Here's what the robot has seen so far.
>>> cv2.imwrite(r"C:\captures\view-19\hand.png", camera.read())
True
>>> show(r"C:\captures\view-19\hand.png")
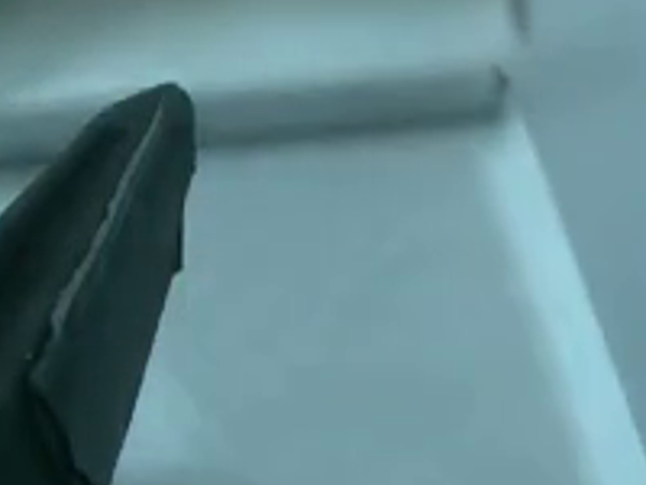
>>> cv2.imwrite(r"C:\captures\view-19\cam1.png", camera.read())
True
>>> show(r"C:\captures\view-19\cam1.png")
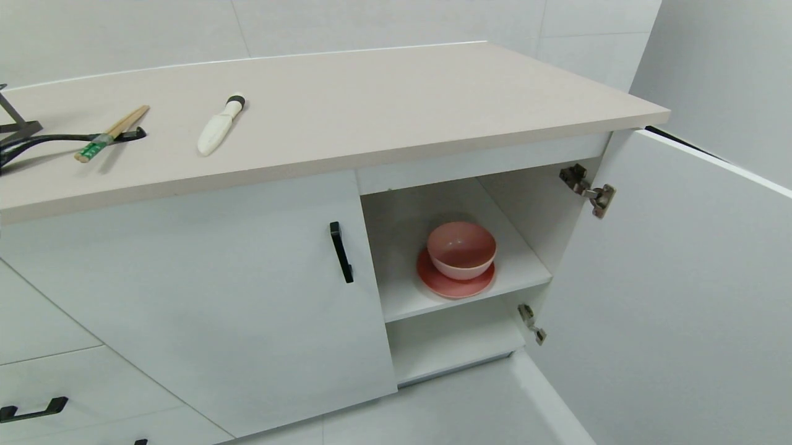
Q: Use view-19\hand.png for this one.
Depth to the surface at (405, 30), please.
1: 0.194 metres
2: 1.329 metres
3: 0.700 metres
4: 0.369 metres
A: 3
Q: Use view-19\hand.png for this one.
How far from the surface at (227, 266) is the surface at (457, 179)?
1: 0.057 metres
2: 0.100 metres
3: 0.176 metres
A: 3
